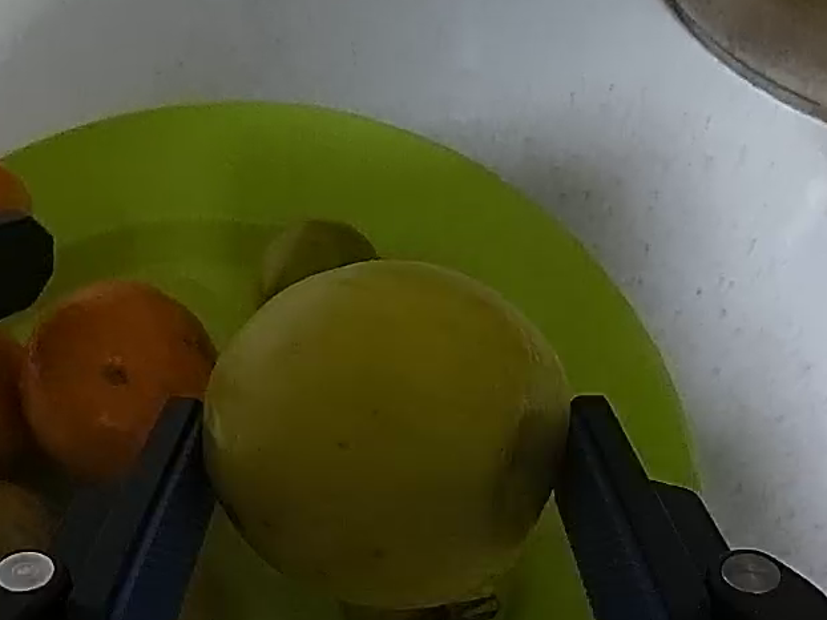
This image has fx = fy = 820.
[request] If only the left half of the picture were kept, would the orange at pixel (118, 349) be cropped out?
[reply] No
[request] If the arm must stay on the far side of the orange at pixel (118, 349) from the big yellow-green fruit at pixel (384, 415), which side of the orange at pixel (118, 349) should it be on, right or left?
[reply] Left
